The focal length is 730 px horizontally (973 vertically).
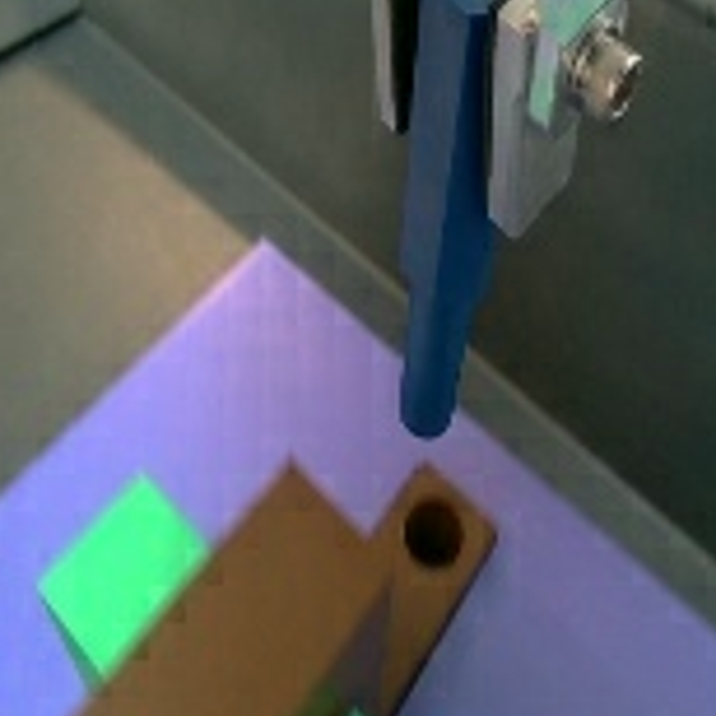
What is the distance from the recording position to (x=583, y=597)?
0.766 ft

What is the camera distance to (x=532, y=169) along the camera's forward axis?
123 millimetres

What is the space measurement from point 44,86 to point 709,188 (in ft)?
1.195

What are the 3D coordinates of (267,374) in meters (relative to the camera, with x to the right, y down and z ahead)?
(-0.033, 0.004, 0.273)

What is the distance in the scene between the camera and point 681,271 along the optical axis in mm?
273

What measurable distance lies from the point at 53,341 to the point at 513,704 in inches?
9.39

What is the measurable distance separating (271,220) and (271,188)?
0.065 ft

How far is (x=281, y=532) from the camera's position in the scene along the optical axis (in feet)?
0.505

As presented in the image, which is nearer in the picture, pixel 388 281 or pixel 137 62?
pixel 388 281

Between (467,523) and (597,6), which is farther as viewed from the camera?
(467,523)

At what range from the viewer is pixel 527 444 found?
32.4 cm

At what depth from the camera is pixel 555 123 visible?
0.111 m

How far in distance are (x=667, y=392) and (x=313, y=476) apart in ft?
0.490

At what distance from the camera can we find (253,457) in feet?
0.839

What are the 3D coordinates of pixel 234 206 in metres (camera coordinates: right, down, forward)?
(-0.064, -0.061, 0.390)

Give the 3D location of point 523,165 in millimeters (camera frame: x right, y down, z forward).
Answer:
(28, -25, 120)

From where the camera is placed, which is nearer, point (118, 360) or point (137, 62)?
point (118, 360)

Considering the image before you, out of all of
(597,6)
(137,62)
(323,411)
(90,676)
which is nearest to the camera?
(597,6)

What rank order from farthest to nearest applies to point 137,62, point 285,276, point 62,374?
1. point 137,62
2. point 62,374
3. point 285,276

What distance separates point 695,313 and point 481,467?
10.1 cm

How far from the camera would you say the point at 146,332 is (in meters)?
0.348

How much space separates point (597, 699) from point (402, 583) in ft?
0.212

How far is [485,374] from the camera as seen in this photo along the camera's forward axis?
341 mm
